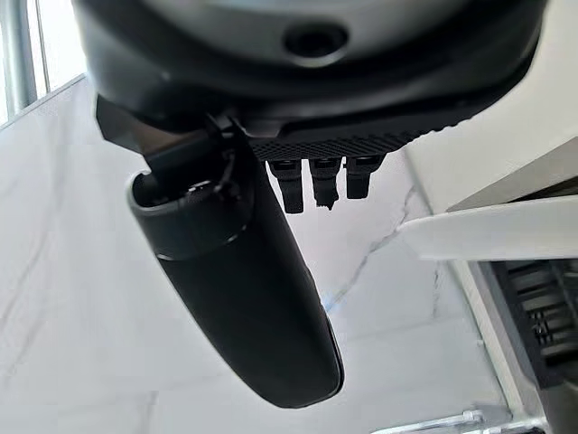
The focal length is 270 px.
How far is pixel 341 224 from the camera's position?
0.545 metres

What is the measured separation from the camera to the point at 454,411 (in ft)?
1.523

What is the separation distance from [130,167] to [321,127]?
76.6 centimetres

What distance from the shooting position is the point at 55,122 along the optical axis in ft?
2.586

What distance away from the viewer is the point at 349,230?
54.1cm

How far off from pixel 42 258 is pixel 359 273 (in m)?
0.841

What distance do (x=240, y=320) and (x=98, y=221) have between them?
2.594ft

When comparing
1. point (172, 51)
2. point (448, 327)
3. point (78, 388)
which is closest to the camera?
point (172, 51)

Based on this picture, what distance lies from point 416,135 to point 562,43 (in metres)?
0.206

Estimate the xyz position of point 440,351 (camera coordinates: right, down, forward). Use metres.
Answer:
(0.267, 0.218, 0.480)

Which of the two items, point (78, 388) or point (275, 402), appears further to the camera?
point (78, 388)

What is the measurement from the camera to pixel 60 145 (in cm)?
77.5

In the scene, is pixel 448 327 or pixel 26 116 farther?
pixel 26 116

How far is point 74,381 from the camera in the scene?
68.1cm

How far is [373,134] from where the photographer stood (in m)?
0.062

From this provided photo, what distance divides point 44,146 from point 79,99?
176mm

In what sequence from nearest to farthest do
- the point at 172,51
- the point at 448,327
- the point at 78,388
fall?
the point at 172,51, the point at 448,327, the point at 78,388

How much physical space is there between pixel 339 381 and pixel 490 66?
94 millimetres

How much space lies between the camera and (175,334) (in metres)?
0.603

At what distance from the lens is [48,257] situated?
29.46 inches

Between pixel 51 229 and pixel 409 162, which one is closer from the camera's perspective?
pixel 409 162

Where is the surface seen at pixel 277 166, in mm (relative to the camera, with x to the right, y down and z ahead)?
(-4, -27, 126)

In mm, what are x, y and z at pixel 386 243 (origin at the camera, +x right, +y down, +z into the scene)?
(187, 33, 520)
